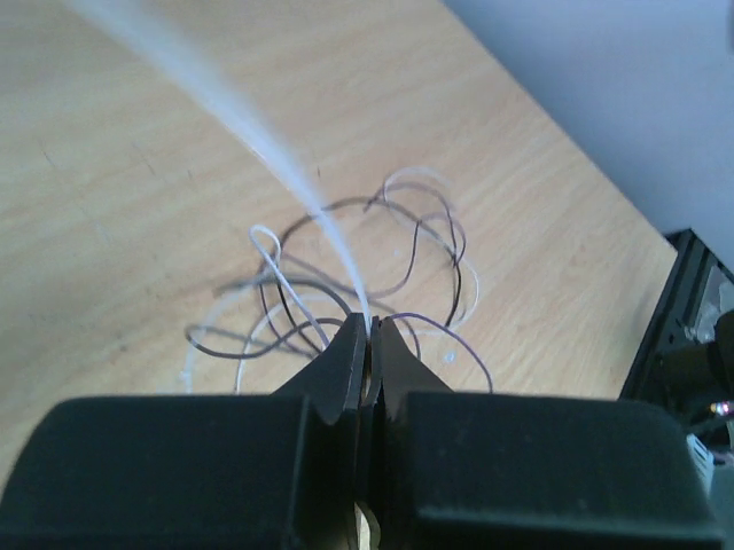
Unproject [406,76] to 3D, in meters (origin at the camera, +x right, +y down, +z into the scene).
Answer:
(0.049, -0.250, 0.557)

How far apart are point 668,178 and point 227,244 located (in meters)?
0.669

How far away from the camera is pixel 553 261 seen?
523 millimetres

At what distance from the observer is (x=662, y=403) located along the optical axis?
0.480m

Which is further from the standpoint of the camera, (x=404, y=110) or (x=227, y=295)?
(x=404, y=110)

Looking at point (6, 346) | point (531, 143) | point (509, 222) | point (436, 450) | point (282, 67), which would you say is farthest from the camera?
point (531, 143)

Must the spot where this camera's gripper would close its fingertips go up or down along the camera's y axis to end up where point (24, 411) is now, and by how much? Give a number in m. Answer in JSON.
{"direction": "down", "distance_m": 0.061}

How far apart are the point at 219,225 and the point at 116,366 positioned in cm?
13.2

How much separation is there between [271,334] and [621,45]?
0.642 metres

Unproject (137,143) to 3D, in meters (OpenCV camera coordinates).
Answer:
(-0.188, -0.108, 0.362)

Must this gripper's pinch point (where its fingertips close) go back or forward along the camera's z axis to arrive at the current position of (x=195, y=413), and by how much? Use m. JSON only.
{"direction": "back", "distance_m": 0.116}

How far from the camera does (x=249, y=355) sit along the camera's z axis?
0.327 meters

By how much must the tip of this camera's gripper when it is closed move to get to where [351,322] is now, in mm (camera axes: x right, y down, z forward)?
(2, -4, -17)

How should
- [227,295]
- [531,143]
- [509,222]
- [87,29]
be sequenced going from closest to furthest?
[227,295] → [87,29] → [509,222] → [531,143]

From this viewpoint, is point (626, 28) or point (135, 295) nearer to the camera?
point (135, 295)

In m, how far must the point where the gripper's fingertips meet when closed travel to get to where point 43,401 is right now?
0.224

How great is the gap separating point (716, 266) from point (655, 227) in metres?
0.103

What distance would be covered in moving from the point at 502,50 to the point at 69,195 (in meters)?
0.674

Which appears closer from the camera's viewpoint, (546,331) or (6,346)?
(6,346)

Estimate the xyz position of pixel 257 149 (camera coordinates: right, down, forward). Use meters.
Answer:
(-0.101, -0.117, 0.412)

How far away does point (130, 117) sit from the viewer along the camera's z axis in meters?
0.370

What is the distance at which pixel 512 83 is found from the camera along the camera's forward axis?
66.2cm

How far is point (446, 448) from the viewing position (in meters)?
0.032

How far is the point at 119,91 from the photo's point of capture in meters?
0.377

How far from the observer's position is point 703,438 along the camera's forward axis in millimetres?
498

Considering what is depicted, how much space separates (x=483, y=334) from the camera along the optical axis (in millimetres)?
430

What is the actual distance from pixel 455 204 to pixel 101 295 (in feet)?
1.149
